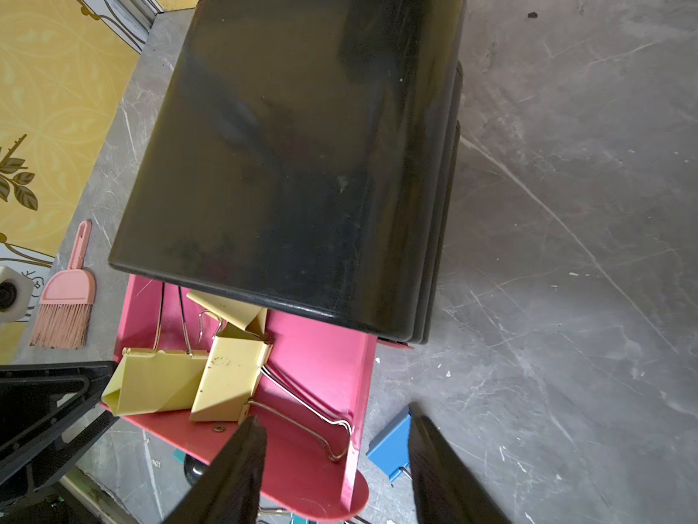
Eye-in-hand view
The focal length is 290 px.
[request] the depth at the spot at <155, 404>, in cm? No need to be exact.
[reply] 17
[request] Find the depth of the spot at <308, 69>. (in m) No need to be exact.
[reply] 0.16
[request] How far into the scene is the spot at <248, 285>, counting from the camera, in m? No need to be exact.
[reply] 0.13
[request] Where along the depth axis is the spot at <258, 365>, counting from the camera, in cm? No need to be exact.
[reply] 18
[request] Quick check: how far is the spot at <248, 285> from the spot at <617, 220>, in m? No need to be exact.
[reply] 0.31
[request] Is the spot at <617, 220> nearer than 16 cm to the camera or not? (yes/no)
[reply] no
